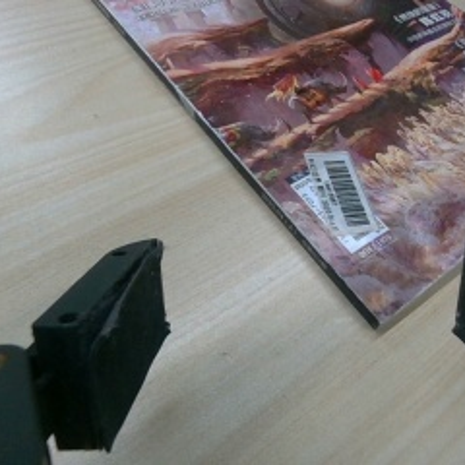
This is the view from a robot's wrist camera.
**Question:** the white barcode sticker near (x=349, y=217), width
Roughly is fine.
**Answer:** About 2 cm.

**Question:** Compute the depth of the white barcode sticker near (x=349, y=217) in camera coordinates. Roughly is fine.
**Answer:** Depth: 17 cm.

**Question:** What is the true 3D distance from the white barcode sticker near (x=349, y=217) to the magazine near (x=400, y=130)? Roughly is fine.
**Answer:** Somewhere around 5 cm.

